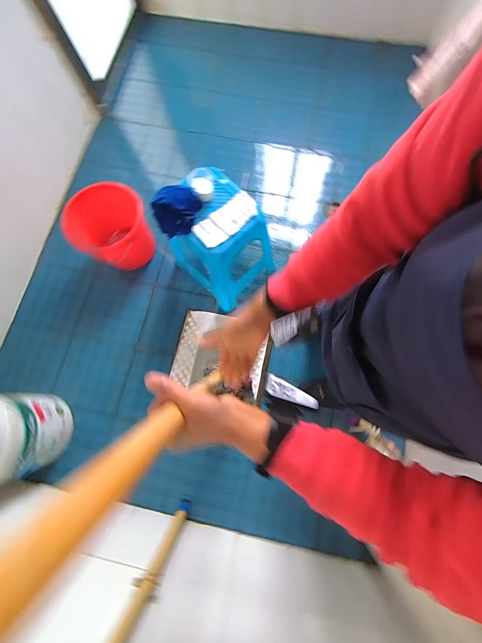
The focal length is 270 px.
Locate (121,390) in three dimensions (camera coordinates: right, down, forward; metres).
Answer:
(-0.498, 0.283, 1.182)

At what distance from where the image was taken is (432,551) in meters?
0.204

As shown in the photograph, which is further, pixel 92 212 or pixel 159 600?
pixel 92 212

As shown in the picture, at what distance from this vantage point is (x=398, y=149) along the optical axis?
234 millimetres

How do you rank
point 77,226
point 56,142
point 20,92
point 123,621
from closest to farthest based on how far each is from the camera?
point 123,621 → point 77,226 → point 20,92 → point 56,142

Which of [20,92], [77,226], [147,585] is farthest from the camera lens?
[20,92]

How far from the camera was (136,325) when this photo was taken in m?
1.275

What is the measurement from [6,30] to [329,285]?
170.5 cm

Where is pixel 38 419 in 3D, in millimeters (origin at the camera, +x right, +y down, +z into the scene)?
(-715, 342, 1018)

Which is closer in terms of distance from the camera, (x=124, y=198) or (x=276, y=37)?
(x=124, y=198)

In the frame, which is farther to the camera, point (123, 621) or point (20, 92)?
point (20, 92)

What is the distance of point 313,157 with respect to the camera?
4.514ft

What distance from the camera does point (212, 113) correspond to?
1.460 m

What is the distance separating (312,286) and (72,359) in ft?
4.019

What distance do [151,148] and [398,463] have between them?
5.648 feet

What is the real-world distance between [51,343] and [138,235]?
0.634 m

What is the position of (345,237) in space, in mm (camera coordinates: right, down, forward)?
(126, -102, 314)

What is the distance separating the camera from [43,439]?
1.018 metres

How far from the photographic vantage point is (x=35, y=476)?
44.84 inches

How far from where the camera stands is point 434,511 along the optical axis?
21.4 centimetres

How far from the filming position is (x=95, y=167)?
142.6 cm

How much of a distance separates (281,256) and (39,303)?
47.50 inches

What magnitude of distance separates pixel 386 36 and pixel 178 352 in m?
2.064
